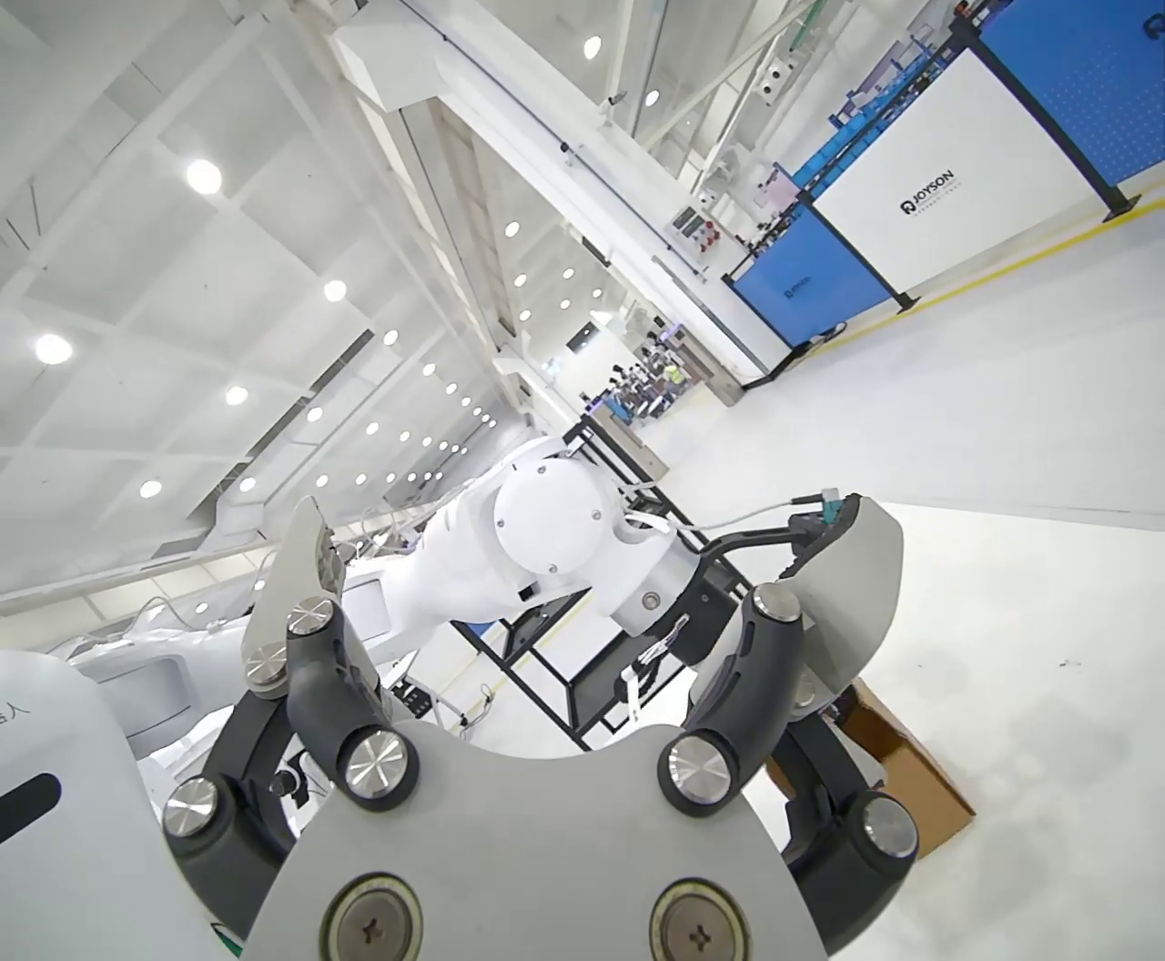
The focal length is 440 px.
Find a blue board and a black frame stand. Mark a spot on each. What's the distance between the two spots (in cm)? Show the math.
Blue board: pixel (806, 285), depth ≈ 341.3 cm
Black frame stand: pixel (972, 38), depth ≈ 182.7 cm
Gap in the image plane ≈ 67.1 cm
Depth gap = 341.3 - 182.7 = 158.6 cm
Straight-line distance = √(gap in the image plane² + depth gap²) = √(67.1² + 158.6²) = 172.2 cm
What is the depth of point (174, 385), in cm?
358.0
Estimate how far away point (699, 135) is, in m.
4.92
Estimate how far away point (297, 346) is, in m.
4.28
